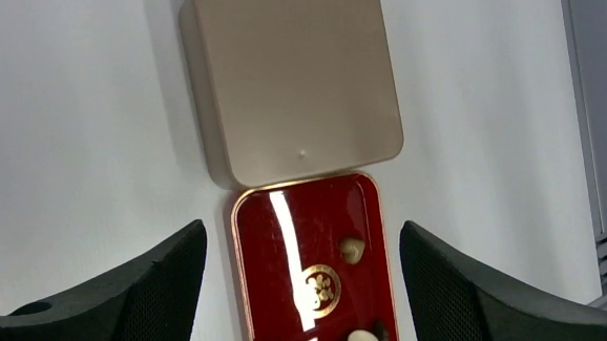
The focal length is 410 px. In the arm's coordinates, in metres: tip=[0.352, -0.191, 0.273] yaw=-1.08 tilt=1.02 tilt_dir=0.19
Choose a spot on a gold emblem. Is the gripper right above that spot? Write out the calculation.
Gold emblem: at (323, 283)
Spot straight below the gripper: (182, 223)
Offset right in the image ≈ 0.148 m
Offset up in the image ≈ -0.065 m
Image right, in the arm's axes = (cos(yaw), sin(yaw)) = (cos(-1.08), sin(-1.08)) = (0.471, -0.882)
Image up, in the arm's axes = (-sin(yaw), cos(yaw)) = (0.882, 0.471)
Move = offset right × image right + offset up × image up = 0.148 × (0.471, -0.882) + (-0.065) × (0.882, 0.471) = (0.012, -0.161) m
Goal = tip + move = (0.352, -0.191) + (0.012, -0.161) = (0.364, -0.352) m
Length of the move = √(0.012² + (-0.161)²) = 0.161 m
Lined up (within 0.02 m)? 0.161 ≥ 0.02, so no
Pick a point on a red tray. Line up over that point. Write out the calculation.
Red tray: at (288, 228)
Spot straight below the gripper: (182, 223)
Offset right in the image ≈ 0.106 m
Offset up in the image ≈ -0.006 m
Image right, in the arm's axes = (cos(yaw), sin(yaw)) = (cos(-1.08), sin(-1.08)) = (0.471, -0.882)
Image up, in the arm's axes = (-sin(yaw), cos(yaw)) = (0.882, 0.471)
Move = offset right × image right + offset up × image up = 0.106 × (0.471, -0.882) + (-0.006) × (0.882, 0.471) = (0.045, -0.096) m
Goal = tip + move = (0.352, -0.191) + (0.045, -0.096) = (0.397, -0.287) m
Length of the move = √(0.045² + (-0.096)²) = 0.106 m
Lined up already (within 0.02 m)? 0.106 ≥ 0.02, so no
